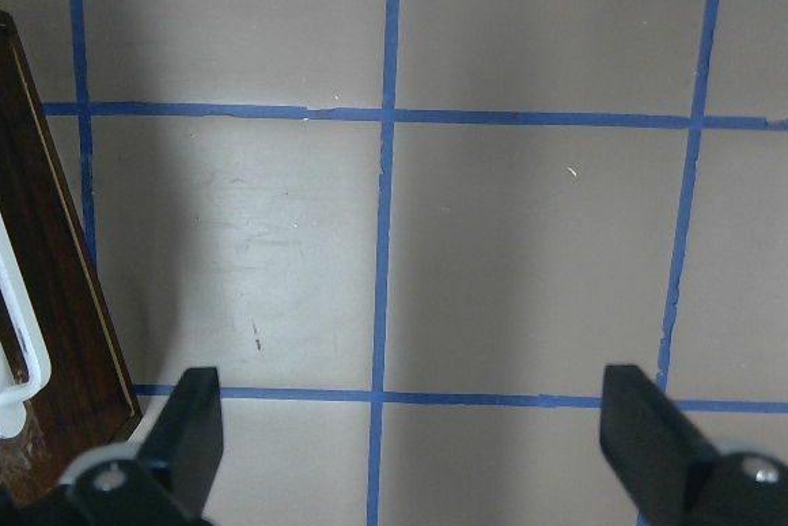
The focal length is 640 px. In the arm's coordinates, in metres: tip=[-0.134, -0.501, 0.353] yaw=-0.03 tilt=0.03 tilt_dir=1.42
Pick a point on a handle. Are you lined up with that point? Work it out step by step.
Handle: pixel (4, 397)
Spot straight below the gripper: (387, 197)
Offset right in the picture ≈ -0.223 m
Offset up in the picture ≈ -0.092 m
Picture right, in the arm's axes = (cos(yaw), sin(yaw)) = (cos(-0.03), sin(-0.03)) = (1.000, -0.030)
Picture up, in the arm's axes = (-sin(yaw), cos(yaw)) = (0.030, 1.000)
Move = offset right × picture right + offset up × picture up = -0.223 × (1.000, -0.030) + (-0.092) × (0.030, 1.000) = (-0.226, -0.085) m
Goal = tip + move = (-0.134, -0.501) + (-0.226, -0.085) = (-0.360, -0.586) m
Length of the move = √((-0.226)² + (-0.085)²) = 0.241 m
Lined up (within 0.02 m)? 0.241 ≥ 0.02, so no
